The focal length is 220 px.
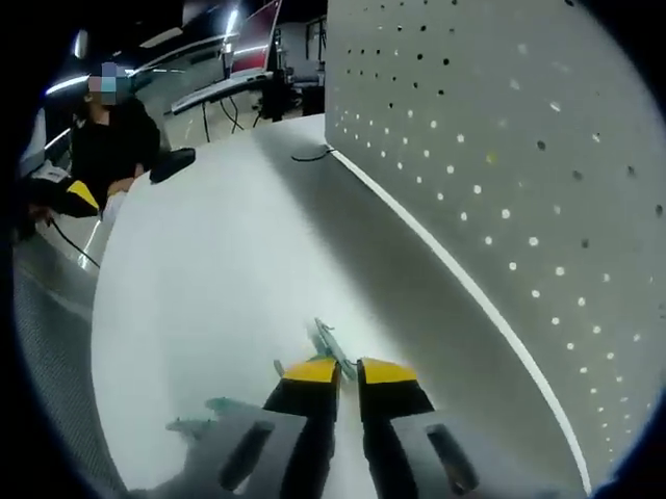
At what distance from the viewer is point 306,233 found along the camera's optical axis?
19.6cm

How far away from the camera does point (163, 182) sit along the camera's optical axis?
10.49 inches

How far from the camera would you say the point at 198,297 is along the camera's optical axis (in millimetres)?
148

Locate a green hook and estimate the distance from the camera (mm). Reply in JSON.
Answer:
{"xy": [326, 338], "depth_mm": 134}

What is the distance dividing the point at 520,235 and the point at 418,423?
4.79 inches

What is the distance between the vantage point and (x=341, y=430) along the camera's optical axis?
0.099 metres

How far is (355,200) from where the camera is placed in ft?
0.754

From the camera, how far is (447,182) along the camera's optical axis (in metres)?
0.147

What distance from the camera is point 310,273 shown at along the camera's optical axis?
0.169 m

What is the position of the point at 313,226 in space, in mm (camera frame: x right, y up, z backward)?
(-30, 27, -202)

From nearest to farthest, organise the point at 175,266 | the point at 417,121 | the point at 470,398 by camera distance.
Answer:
1. the point at 470,398
2. the point at 417,121
3. the point at 175,266

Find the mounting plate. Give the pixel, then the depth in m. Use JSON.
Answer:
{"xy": [500, 156], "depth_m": 0.099}

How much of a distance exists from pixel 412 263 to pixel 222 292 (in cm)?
15.8

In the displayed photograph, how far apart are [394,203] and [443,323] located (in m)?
0.136

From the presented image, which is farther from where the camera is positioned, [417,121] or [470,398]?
[417,121]

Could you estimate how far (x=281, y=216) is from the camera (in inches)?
8.24

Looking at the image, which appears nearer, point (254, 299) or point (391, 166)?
point (254, 299)

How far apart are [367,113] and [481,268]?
18.1cm

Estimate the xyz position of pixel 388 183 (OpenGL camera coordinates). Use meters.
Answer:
(0.044, 0.073, -0.214)

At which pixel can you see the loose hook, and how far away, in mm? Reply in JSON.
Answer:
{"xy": [220, 405], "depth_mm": 98}
